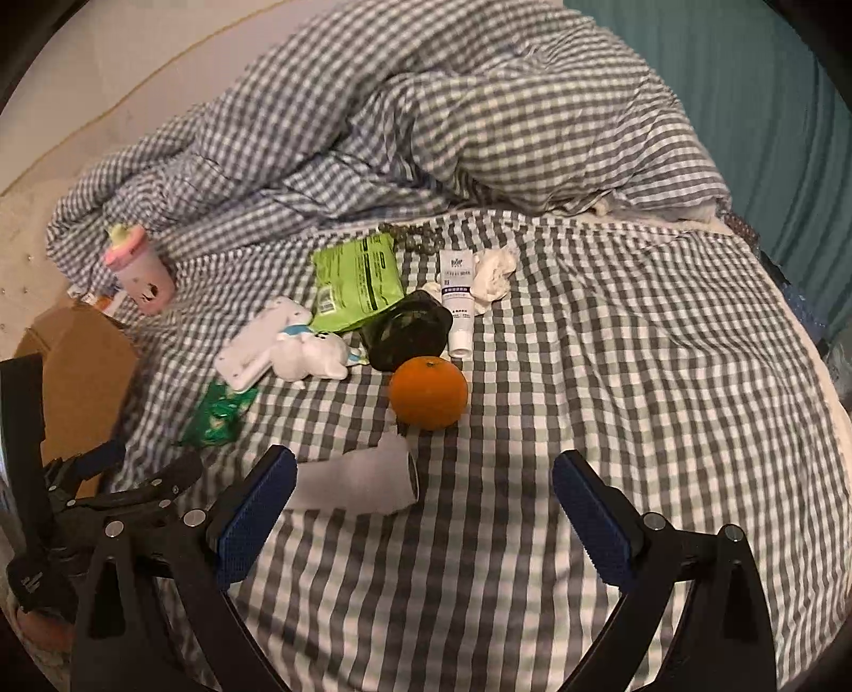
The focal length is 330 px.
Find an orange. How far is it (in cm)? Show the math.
Pixel: (429, 393)
Endpoints: (387, 393), (468, 393)
Span in pixels = 468 - 387 = 81 px
True span ≈ 5.6 cm
Distance from the camera = focal length * true span / span in pixels = 330 * 5.6 / 81 = 22.8 cm
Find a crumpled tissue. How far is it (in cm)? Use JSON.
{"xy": [493, 274], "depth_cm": 27.6}
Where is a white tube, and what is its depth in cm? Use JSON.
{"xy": [459, 303], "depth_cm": 28.1}
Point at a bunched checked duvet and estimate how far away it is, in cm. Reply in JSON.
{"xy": [453, 122], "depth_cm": 29.1}
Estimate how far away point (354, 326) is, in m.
0.295
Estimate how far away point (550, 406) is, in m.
0.232
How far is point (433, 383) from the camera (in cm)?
21.8
